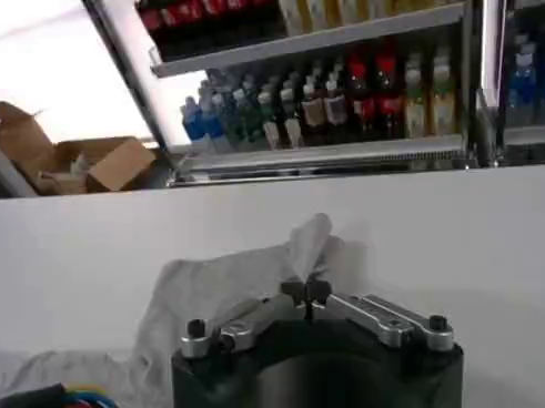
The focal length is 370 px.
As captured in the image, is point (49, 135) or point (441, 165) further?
point (49, 135)

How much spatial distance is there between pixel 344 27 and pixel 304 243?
83.0 centimetres

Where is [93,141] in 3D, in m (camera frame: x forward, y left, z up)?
(2.291, 1.075, 0.378)

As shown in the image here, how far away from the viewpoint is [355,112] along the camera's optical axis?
1031 mm

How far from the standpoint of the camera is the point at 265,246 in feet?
0.862

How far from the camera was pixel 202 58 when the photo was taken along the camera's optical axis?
1079 mm

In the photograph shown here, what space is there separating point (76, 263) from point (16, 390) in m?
0.111

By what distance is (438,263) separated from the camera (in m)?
0.206

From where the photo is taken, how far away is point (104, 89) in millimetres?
2151

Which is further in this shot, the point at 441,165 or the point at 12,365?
the point at 441,165

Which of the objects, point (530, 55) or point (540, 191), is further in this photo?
point (530, 55)

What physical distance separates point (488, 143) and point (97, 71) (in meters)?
2.010

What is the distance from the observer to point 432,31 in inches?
40.13

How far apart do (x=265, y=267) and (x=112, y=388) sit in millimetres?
111

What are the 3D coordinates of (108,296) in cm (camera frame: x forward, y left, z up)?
(27.3, 11.9, -6.7)

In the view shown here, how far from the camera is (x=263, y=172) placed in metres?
1.201

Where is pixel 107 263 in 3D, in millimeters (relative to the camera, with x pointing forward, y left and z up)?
(307, 134, -48)

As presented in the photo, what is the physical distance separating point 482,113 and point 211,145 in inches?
33.06

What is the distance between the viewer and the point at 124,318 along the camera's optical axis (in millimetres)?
250

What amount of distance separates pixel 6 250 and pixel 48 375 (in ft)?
0.656

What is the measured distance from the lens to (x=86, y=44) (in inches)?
78.84

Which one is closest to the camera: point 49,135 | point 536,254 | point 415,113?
point 536,254

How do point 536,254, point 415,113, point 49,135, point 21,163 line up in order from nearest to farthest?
point 536,254 < point 415,113 < point 21,163 < point 49,135
